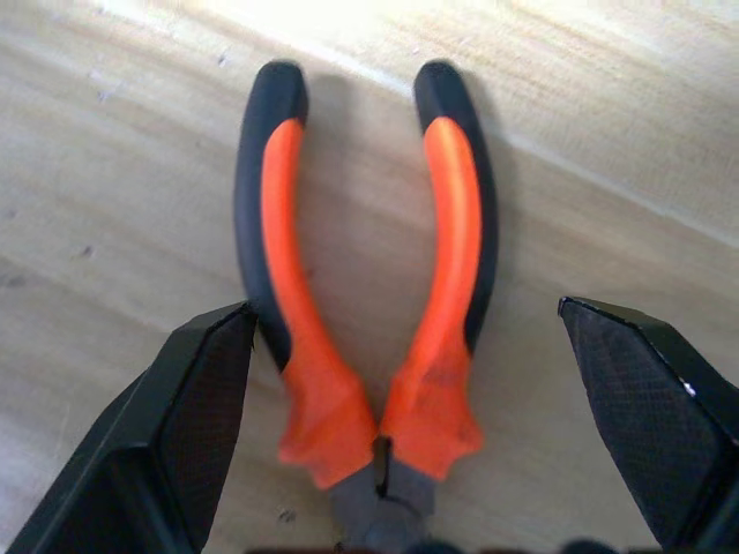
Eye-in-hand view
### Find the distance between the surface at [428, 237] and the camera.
112 mm.

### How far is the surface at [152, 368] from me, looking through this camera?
69 mm.

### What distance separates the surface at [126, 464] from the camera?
59 mm.

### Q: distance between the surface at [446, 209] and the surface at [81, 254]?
86 mm.

